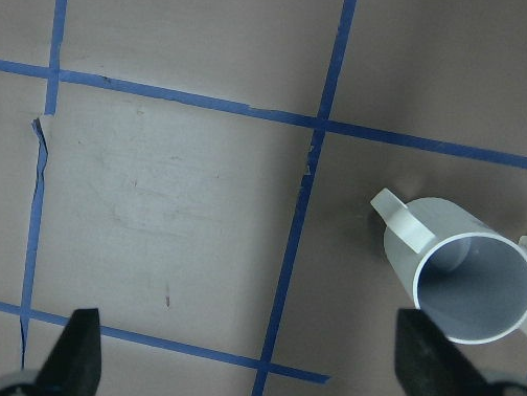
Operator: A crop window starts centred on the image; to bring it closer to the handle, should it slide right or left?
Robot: right
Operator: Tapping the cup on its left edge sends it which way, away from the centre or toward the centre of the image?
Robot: away from the centre
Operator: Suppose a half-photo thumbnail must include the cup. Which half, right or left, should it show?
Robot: right
